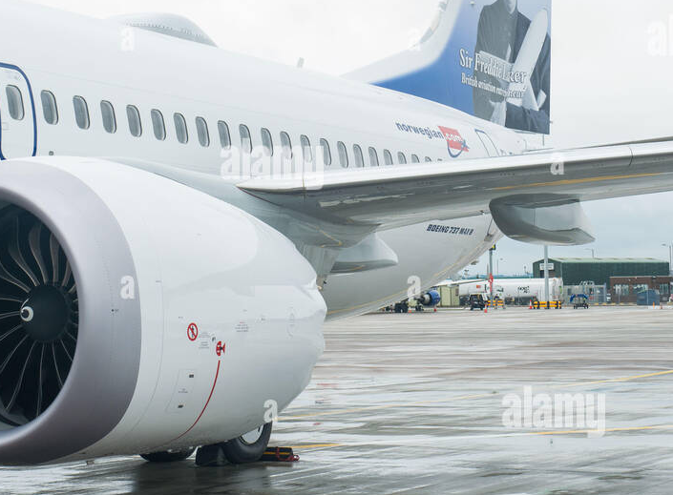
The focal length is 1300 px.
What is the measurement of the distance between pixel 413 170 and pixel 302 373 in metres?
1.61

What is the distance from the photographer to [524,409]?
50.6 ft

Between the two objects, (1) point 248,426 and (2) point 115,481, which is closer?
(1) point 248,426

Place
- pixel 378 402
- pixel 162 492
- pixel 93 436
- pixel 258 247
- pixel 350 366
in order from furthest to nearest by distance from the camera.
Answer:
pixel 350 366 → pixel 378 402 → pixel 162 492 → pixel 258 247 → pixel 93 436

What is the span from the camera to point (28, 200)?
673 centimetres

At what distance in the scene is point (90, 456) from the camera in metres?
6.59

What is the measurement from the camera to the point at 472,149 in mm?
15681

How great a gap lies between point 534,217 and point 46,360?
3880mm

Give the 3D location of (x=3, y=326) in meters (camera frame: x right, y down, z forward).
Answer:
(-1.91, 0.46, 7.41)

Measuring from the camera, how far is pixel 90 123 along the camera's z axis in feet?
32.2

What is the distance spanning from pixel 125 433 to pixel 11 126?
337 centimetres

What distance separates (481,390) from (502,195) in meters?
9.99

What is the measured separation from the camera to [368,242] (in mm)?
10381

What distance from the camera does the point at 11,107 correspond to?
914 cm

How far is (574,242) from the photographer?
1007 cm

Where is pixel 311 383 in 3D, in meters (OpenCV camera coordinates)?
(-0.40, 2.16, 20.74)

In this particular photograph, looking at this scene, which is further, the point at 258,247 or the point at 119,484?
the point at 119,484

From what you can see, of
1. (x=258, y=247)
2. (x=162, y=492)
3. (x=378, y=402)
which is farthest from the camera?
(x=378, y=402)

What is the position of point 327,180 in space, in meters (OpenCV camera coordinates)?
(-0.06, -0.44, 8.52)

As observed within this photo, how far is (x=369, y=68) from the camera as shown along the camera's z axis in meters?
16.6

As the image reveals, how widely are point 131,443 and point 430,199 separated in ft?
10.5

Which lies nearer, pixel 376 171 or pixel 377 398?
pixel 376 171

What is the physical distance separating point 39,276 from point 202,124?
13.1 feet
